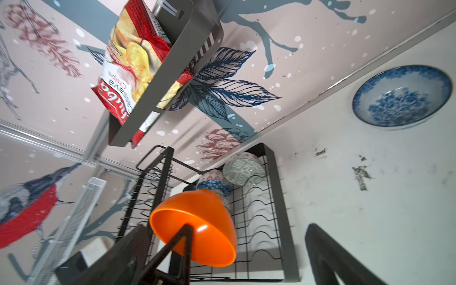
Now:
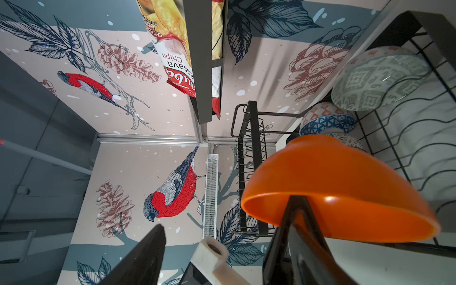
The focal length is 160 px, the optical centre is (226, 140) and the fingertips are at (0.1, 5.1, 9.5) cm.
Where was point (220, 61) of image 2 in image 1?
[161, 110]
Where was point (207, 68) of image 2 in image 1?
[149, 109]
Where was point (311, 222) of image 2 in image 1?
[188, 246]
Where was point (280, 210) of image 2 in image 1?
[172, 233]
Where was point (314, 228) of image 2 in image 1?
[188, 251]
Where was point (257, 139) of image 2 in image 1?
[164, 181]
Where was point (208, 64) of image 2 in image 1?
[151, 107]
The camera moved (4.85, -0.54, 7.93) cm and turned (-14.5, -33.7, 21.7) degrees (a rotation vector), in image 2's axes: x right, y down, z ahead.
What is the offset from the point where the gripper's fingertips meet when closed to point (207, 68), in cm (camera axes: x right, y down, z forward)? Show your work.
In image 1: (149, 109)
Lens distortion: small
With the camera's turn undone = (149, 109) rotated by (14.5, 33.7, -21.7) degrees = (232, 83)
Disparity in x = 232 - 207 = 25 px
Pixels from centre = 232 - 226 = 6 px
Depth = (focal length × move right - pixels from centre × move ahead) / disparity = (160 × 4.85 - 6 × 7.93) / 25 = (776 - 47.58) / 25 = 728.42 / 25 = 29.1 cm
Right of the camera ≈ -3.5 cm
Down from the camera ≈ -12.3 cm
From the fingertips = (right, down, depth) - fingertips = (-3.5, -12.3, 29.1) - (0.1, 5.1, 9.5) = (-3.6, -17.4, 19.6) cm
If I closed now, would that point be between the fingertips? no
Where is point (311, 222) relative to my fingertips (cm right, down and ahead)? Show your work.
In image 1: (188, 246)
Lens distortion: small, but non-square pixels can throw off triangulation
Depth ≈ 15.0 cm
Right of the camera ≈ 7.9 cm
Down from the camera ≈ 7.2 cm
From the fingertips = (right, down, depth) - fingertips = (7.9, 7.2, 15.0) - (0.1, 5.1, 9.5) = (7.8, 2.1, 5.5) cm
If I closed now, would that point be between the fingertips? no
